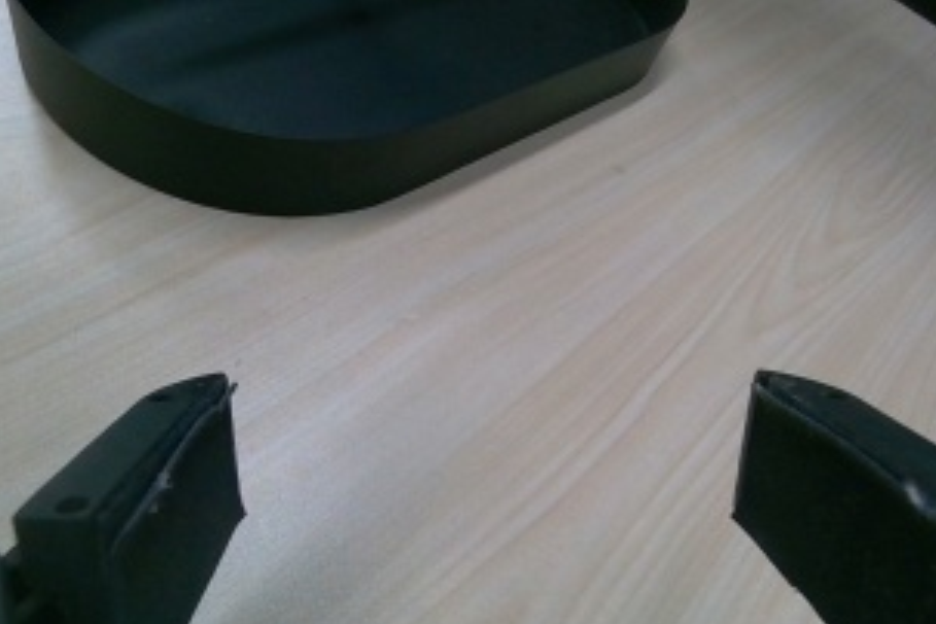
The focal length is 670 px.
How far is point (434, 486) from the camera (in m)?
0.17
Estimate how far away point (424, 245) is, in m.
0.21
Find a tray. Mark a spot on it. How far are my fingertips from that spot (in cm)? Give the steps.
Where the fingertips would meet: pixel (480, 412), depth ~ 11.4 cm
Tray: pixel (233, 149), depth ~ 17.9 cm
Ahead = object depth - fingertip depth = 17.9 - 11.4 = 6.5 cm
Right of the fingertips ~ -6.0 cm
Down from the fingertips ~ -6.6 cm
Total distance = sqrt(ahead**2 + right**2 + down**2) = sqrt(6.5**2 + (-6.0)**2 + (-6.6)**2) = 11.0 cm
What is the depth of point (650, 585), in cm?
17.0
